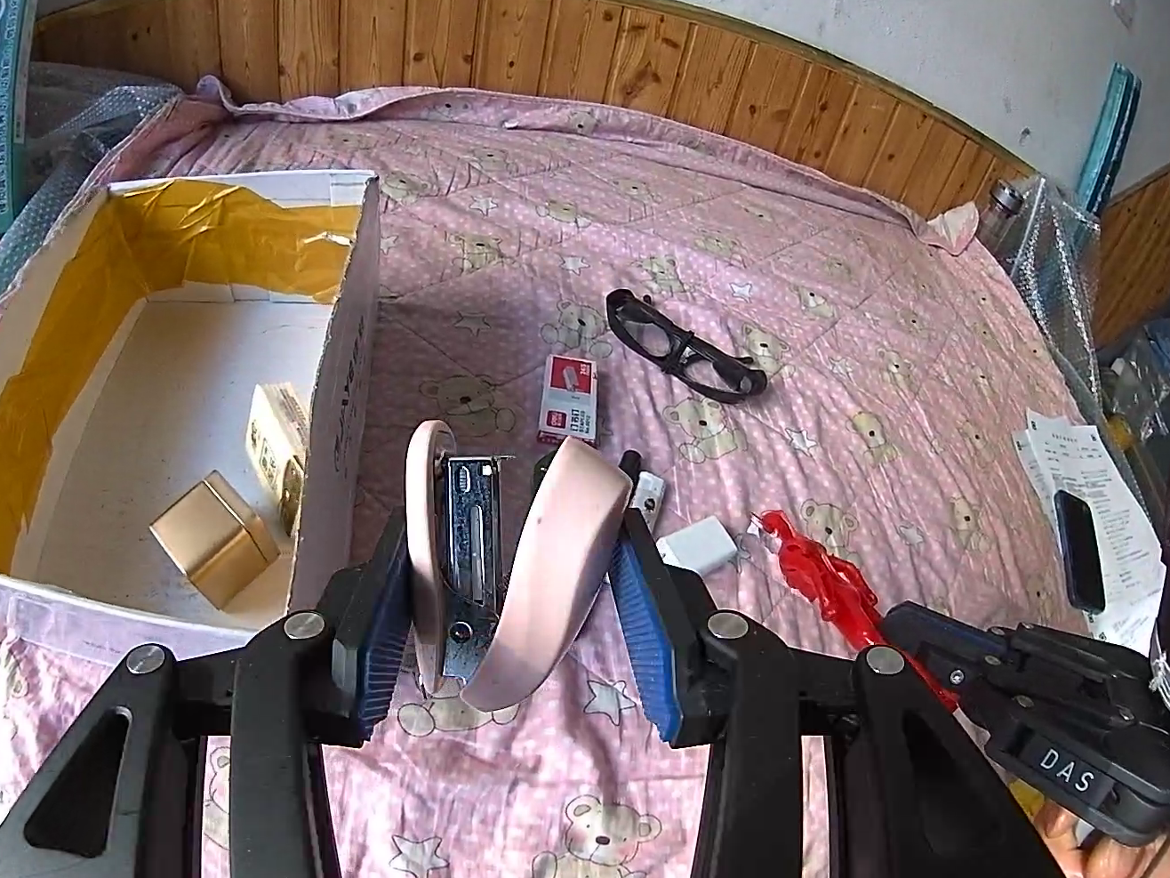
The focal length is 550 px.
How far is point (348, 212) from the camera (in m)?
0.366
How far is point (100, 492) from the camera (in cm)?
28.2
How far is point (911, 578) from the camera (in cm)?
30.9
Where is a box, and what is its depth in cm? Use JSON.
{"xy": [571, 381], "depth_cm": 38.3}
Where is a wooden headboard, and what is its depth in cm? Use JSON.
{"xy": [290, 31], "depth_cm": 58.4}
